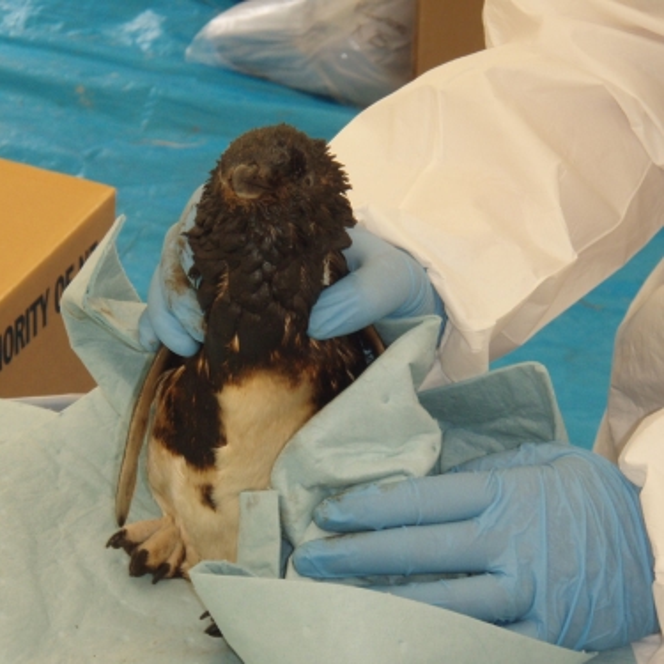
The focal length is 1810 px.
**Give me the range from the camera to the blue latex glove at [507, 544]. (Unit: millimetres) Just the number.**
928

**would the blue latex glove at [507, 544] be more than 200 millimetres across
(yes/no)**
No.

